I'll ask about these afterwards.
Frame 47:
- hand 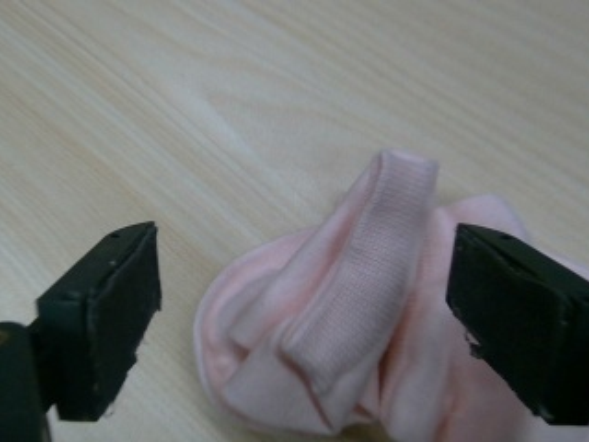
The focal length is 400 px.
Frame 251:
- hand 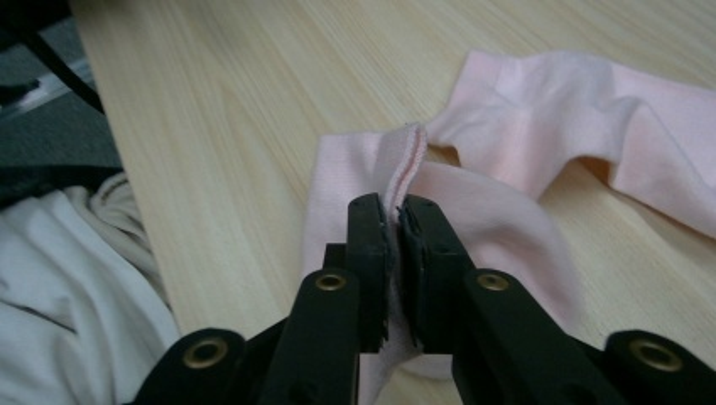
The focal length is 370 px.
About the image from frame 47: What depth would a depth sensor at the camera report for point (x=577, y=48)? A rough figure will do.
~19 cm
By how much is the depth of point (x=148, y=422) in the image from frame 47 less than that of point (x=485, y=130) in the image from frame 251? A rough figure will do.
4 cm
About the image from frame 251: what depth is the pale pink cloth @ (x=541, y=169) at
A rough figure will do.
~16 cm
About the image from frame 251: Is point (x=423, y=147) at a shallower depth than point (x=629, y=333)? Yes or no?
No
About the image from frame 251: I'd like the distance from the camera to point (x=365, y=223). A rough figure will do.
~9 cm
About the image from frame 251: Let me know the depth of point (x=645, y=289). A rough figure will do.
~15 cm
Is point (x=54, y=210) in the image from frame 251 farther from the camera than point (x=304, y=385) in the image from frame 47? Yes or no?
Yes
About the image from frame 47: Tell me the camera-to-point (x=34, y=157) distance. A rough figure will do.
~16 cm
